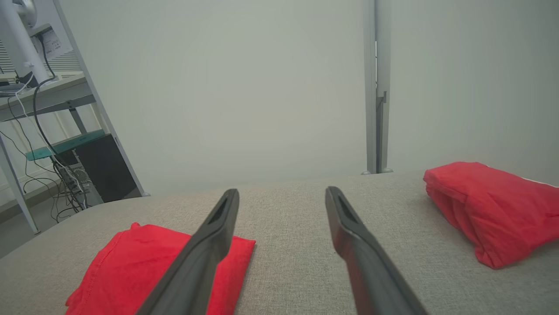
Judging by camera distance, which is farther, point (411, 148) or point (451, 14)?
point (411, 148)

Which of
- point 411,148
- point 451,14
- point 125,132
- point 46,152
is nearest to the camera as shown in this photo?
point 451,14

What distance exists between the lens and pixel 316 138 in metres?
0.751

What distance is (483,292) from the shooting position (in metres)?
0.206

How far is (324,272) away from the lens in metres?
0.262

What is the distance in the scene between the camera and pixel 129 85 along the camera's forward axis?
0.767m

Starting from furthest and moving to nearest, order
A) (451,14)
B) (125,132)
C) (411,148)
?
(125,132)
(411,148)
(451,14)

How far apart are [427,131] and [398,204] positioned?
1.576 ft

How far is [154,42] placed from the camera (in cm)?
69.1

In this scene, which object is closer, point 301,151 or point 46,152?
point 301,151

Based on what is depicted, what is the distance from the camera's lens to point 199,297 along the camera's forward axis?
0.062 metres

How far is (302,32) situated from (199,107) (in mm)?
421

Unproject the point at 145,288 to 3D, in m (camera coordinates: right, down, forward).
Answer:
(-0.153, 0.129, 0.241)

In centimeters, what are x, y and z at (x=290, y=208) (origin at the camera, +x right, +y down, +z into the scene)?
(2.0, 6.3, 40.5)

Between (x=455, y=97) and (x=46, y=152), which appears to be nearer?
(x=455, y=97)

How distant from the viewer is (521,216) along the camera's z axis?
226mm

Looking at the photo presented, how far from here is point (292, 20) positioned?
2.043 feet

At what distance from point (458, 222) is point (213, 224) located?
1.040 feet

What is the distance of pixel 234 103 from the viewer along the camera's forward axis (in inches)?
29.24

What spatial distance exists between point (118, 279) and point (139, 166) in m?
0.785

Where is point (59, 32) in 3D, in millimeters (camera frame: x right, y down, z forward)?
(-879, -572, 807)

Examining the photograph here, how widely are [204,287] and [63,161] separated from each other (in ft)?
5.206

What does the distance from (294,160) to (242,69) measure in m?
0.352
